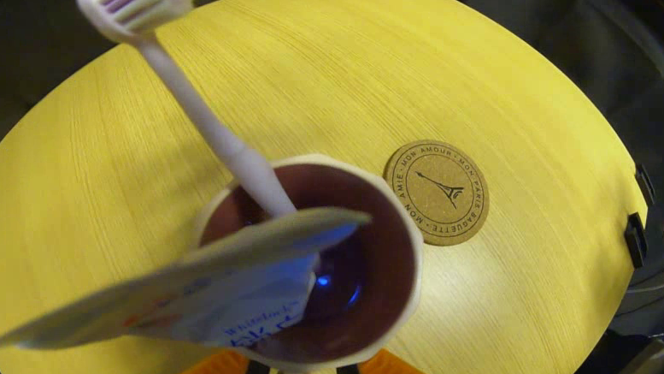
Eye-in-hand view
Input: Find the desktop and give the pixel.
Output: (315,74)
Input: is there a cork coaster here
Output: Yes.
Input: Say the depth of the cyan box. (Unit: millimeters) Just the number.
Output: No cyan box in view.
